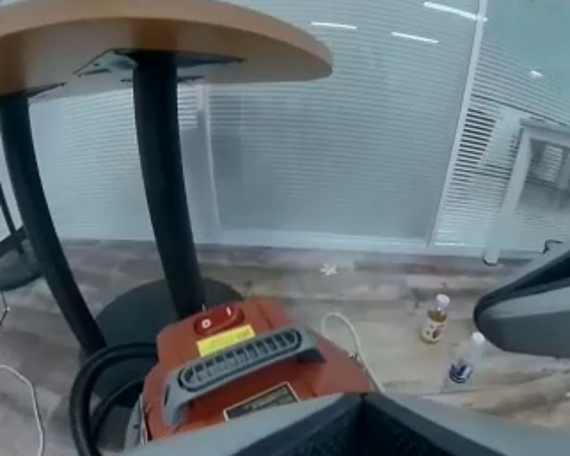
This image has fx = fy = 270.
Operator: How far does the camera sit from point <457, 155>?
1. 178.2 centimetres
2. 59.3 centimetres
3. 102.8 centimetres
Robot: 3.
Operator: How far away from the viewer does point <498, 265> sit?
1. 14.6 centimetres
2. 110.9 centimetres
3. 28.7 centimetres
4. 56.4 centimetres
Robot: 2.
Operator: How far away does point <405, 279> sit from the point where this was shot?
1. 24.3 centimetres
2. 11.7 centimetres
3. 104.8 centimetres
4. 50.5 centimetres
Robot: 3.
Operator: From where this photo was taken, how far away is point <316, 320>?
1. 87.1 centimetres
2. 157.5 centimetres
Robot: 1.
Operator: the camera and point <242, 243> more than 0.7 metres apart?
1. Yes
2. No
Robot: 1.
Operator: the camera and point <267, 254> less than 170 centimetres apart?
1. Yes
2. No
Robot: 1.
